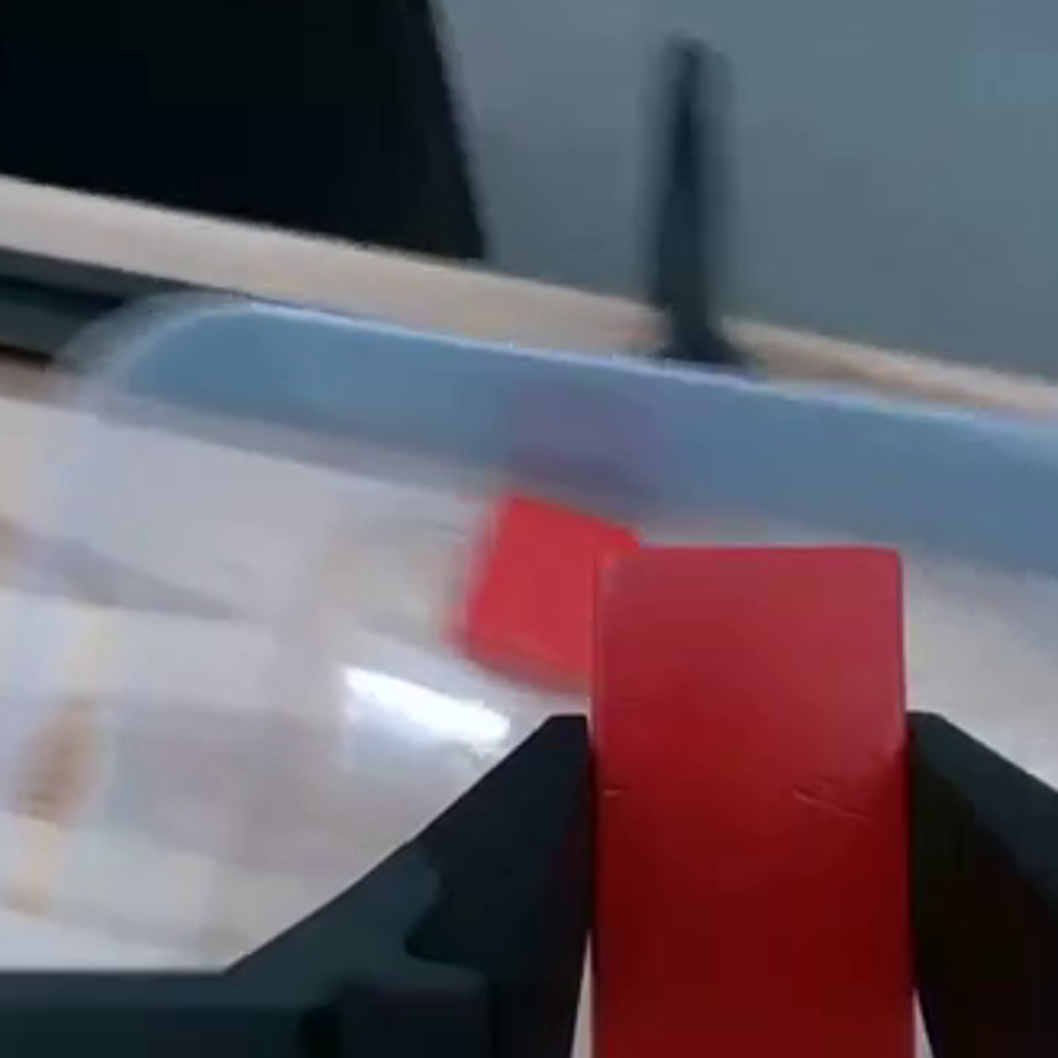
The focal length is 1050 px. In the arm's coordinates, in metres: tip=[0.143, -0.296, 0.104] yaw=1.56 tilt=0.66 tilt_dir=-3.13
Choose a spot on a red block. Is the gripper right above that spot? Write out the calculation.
Red block: pixel (749, 775)
Going straight down, the gripper lands at: (729, 764)
Gap right in the image: about 0.000 m
Gap up in the image: about -0.003 m
Image right, in the arm's axes = (cos(yaw), sin(yaw)) = (cos(1.56), sin(1.56)) = (0.011, 1.000)
Image up, in the arm's axes = (-sin(yaw), cos(yaw)) = (-1.000, 0.011)
Move = gap right * image right + gap up * image up = 0.000 * (0.011, 1.000) + (-0.003) * (-1.000, 0.011) = (0.003, 0.000) m
Goal = tip + move = (0.143, -0.296) + (0.003, 0.000) = (0.146, -0.296) m
Distance to move = sqrt(0.003^2 + 0.000^2) = 0.003 m
Lined up (within 0.02 m)? 0.003 < 0.02, so yes
